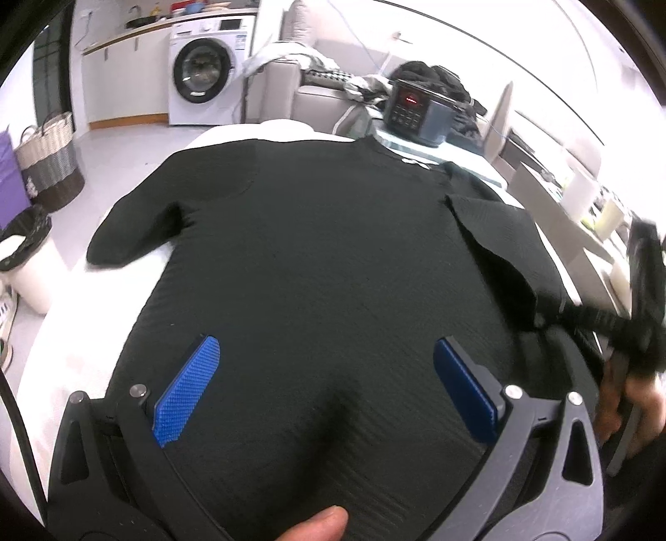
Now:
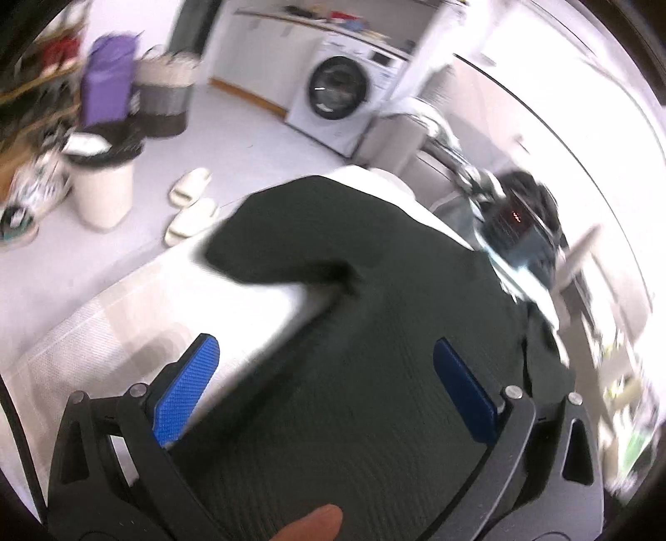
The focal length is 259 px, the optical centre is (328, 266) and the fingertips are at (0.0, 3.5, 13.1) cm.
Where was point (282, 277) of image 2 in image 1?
[150, 243]
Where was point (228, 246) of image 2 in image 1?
[104, 244]
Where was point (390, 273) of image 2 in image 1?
[254, 195]
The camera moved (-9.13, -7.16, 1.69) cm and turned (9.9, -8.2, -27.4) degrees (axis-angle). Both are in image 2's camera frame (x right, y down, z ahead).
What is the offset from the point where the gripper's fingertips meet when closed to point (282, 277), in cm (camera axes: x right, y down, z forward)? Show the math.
Same point in image 1: (150, 243)
Lens distortion: too large to triangulate
Depth ≈ 23.7 cm
Right of the camera = (x − centre x) × depth / focal length = (282 − 328) × 23.7 / 259 = -4.2 cm
Down from the camera = (y − centre y) × depth / focal length = (277 − 266) × 23.7 / 259 = 1.0 cm
Offset = (right, down, depth) − fingertips = (-4.2, 1.0, 23.7) − (0.0, 3.5, 13.1) = (-4.2, -2.5, 10.6) cm
Between the fingers? no
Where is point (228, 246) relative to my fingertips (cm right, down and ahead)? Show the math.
Same point in image 1: (104, 244)
Lens distortion: too large to triangulate
Depth ≈ 22.8 cm
Right of the camera ≈ -9.3 cm
Down from the camera ≈ -1.8 cm
Offset = (right, down, depth) − fingertips = (-9.3, -1.8, 22.8) − (0.0, 3.5, 13.1) = (-9.3, -5.3, 9.7) cm
Between the fingers? no
